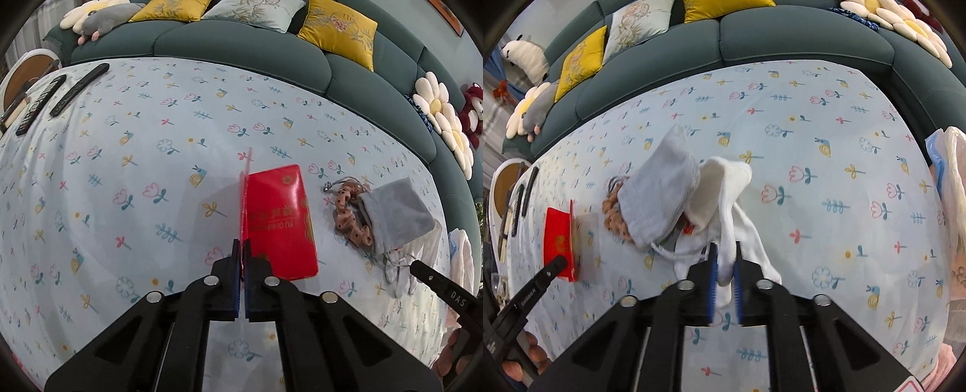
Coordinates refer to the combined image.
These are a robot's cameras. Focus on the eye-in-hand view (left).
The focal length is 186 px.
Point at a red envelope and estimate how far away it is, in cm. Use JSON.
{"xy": [281, 223], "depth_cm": 12.9}
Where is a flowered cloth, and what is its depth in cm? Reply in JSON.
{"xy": [135, 169], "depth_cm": 15.2}
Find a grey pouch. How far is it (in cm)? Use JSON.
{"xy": [392, 211], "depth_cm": 15.3}
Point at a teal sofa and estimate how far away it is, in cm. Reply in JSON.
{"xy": [242, 45], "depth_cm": 50.0}
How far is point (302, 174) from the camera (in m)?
0.184
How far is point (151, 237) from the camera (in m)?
0.130
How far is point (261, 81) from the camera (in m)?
0.258
